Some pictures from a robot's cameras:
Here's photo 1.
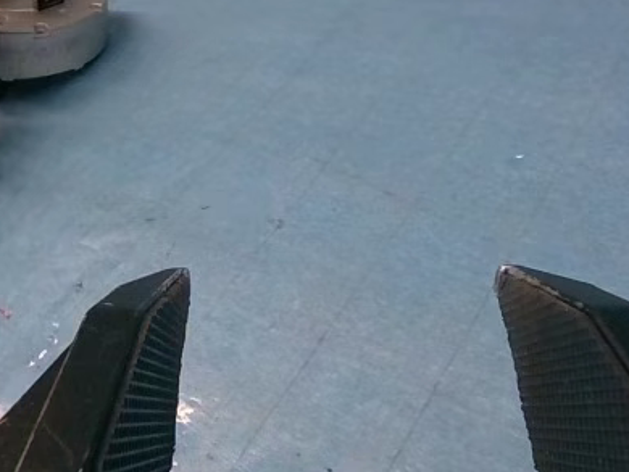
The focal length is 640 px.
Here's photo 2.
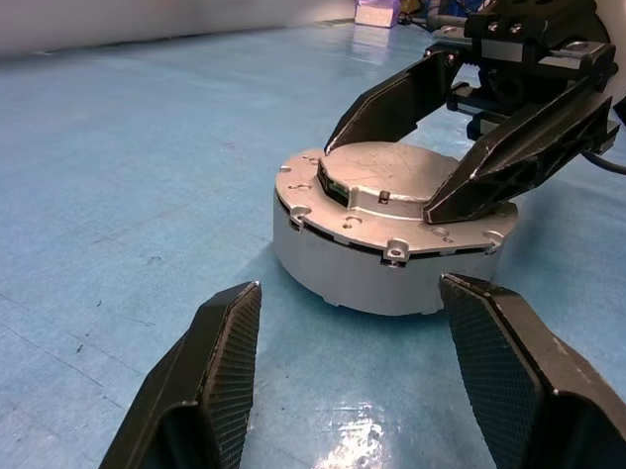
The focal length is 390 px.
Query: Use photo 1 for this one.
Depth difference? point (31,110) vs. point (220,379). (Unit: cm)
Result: 13.2 cm
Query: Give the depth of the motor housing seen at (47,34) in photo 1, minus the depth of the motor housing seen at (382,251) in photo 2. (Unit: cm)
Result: 16.6 cm
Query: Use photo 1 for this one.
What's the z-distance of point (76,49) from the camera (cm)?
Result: 30.1 cm
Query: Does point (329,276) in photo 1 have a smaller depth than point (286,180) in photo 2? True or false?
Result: False
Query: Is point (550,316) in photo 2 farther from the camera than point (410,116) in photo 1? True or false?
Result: False
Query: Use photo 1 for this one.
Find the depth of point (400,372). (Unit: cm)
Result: 16.0 cm
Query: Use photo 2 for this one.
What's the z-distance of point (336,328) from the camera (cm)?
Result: 14.2 cm
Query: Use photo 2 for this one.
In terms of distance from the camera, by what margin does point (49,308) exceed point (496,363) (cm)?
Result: 6.5 cm
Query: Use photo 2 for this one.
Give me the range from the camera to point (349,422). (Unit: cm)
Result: 11.2 cm
